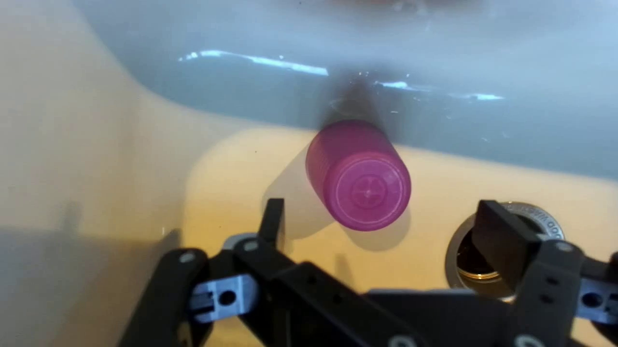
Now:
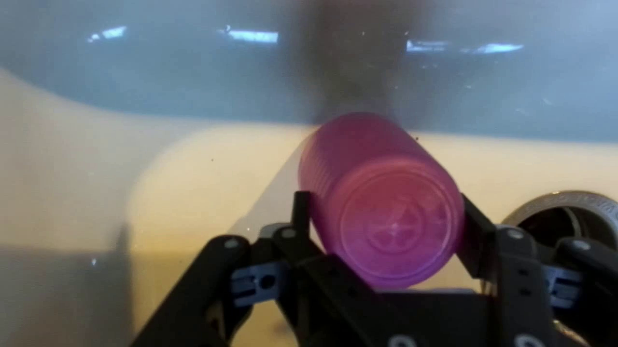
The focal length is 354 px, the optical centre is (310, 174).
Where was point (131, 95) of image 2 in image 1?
[203, 98]
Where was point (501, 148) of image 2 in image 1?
[469, 165]
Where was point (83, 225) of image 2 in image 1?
[152, 191]
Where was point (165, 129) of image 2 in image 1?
[223, 126]
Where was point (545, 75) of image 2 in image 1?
[505, 116]
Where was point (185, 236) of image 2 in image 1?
[226, 208]
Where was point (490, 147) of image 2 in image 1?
[461, 164]
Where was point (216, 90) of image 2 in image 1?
[266, 101]
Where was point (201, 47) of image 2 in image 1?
[261, 70]
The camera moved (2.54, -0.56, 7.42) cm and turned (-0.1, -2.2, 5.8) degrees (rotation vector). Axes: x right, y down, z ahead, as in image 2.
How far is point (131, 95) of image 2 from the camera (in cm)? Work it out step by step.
In image 1: (203, 98)
Lens distortion: small
Corrected for the turn = (203, 98) rotated by (0.1, 2.2, -5.8) degrees = (211, 109)
Parallax in x = 211 - 131 = 80 px
Pixels from centre = 211 - 310 = -99 px
Depth = (focal length × move right - pixels from centre × move ahead) / parallax = (354 × 2.54 - (-99) × 7.42) / 80 = (899.16 - (-734.58)) / 80 = 1633.74 / 80 = 20.4 cm
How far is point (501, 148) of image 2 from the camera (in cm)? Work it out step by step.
In image 1: (469, 165)
Lens distortion: small
Corrected for the turn = (469, 165) rotated by (0.1, 2.2, -5.8) degrees = (484, 147)
Parallax in x = 484 - 501 = -17 px
Pixels from centre = 484 - 310 = 174 px
Depth = (focal length × move right - pixels from centre × move ahead) / parallax = (354 × 2.54 - 174 × 7.42) / (-17) = (899.16 - 1291.08) / (-17) = -391.92 / (-17) = 23.1 cm
